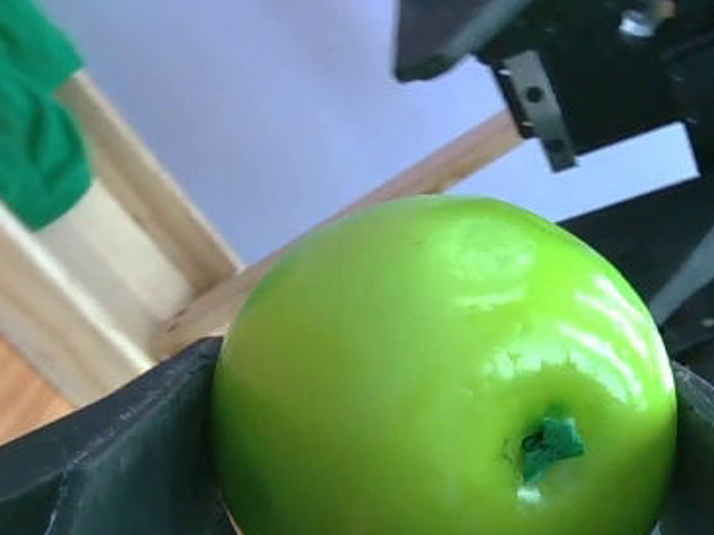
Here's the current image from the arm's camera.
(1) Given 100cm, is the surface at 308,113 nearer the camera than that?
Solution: yes
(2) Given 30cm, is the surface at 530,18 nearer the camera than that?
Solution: yes
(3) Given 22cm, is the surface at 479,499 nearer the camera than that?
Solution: yes
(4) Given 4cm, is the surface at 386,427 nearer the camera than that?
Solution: no
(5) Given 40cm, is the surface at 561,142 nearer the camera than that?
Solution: yes
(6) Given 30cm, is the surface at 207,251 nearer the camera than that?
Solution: no
